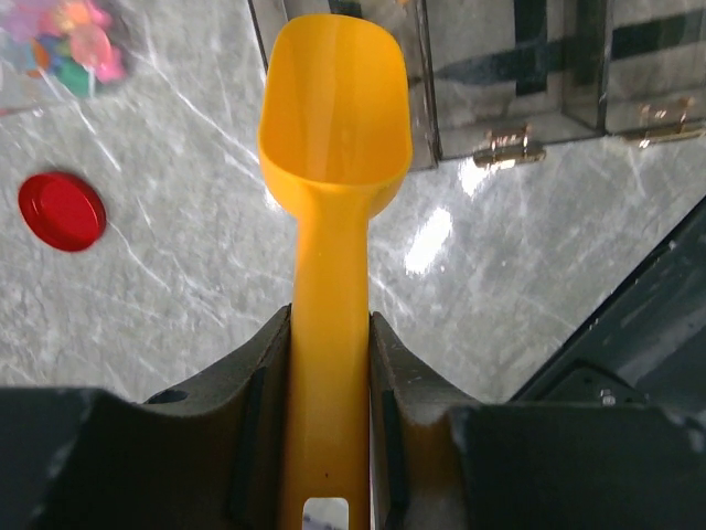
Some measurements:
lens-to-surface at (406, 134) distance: 150 mm.
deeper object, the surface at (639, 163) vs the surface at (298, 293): The surface at (639, 163).
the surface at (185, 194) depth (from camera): 321 mm.
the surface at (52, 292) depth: 385 mm.
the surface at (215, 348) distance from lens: 390 mm.
